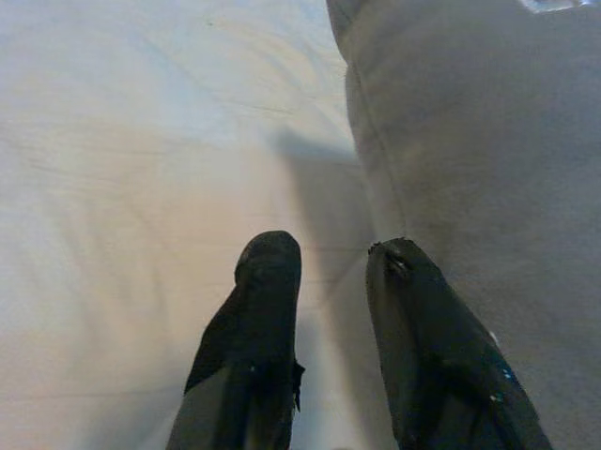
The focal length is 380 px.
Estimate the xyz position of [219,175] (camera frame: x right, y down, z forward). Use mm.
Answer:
(-46, -28, 212)

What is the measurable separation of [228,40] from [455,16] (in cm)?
16.9

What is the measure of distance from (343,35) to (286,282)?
0.558 feet

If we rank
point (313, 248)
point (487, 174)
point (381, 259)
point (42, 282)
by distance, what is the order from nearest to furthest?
point (381, 259)
point (487, 174)
point (42, 282)
point (313, 248)

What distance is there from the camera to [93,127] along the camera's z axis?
207 mm

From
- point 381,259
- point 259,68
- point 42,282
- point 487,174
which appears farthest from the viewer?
point 259,68

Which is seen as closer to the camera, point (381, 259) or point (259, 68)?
point (381, 259)

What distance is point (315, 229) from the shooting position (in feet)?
0.695

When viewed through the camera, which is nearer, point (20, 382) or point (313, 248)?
point (20, 382)

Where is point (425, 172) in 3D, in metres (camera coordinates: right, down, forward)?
(0.047, -0.021, 0.149)

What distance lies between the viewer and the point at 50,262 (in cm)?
16.7

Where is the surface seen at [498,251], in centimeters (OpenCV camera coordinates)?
(6.1, 0.8, 12.0)

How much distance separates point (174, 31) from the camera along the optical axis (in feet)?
0.851

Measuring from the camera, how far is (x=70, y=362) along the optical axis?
0.494ft

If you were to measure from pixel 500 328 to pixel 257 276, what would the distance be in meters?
0.077

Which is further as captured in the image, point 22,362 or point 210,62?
point 210,62

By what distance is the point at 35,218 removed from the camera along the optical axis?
0.175 metres

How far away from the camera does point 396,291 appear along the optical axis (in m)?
0.078

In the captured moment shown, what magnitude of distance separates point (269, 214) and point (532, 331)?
0.136 metres

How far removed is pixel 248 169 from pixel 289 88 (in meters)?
0.076

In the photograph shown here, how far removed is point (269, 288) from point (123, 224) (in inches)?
5.36

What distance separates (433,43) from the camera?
15.6cm

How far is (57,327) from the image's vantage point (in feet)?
0.509
